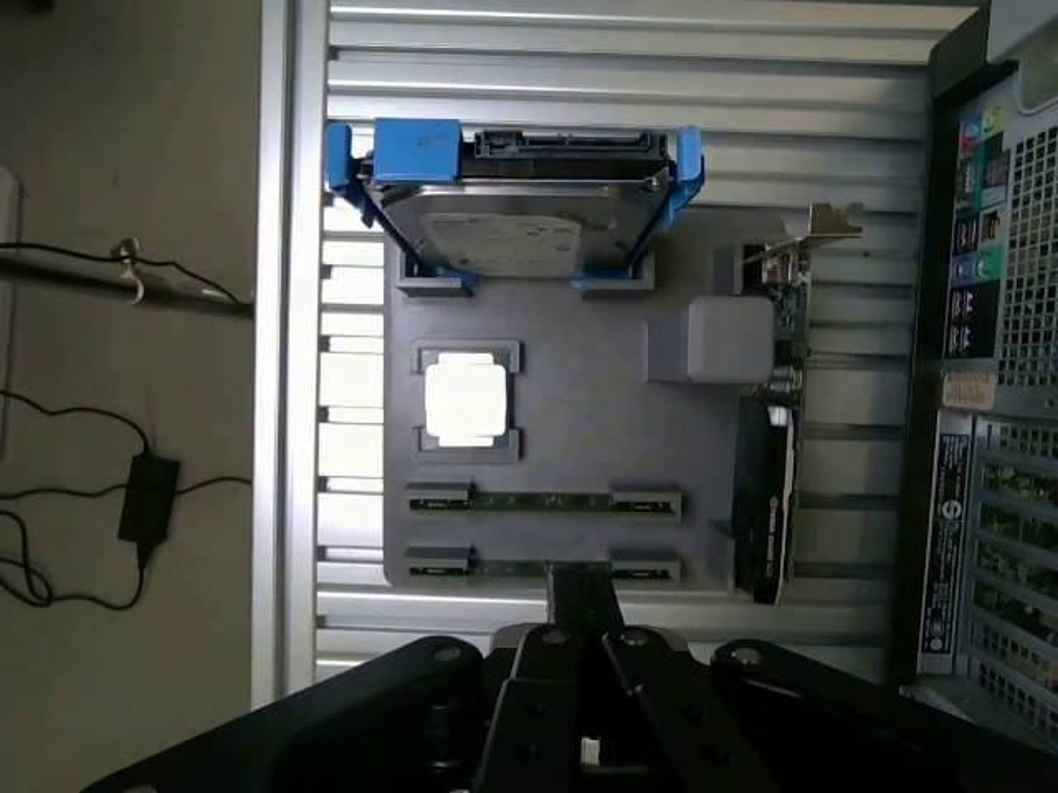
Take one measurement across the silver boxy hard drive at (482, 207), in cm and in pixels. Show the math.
True size ~ 11.0 cm
Edge pixels: (359, 207), (680, 207)
Apparent size = 680 - 359 = 321 px
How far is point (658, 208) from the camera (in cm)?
22.7
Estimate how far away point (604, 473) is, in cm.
35.4
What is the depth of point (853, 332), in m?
0.36
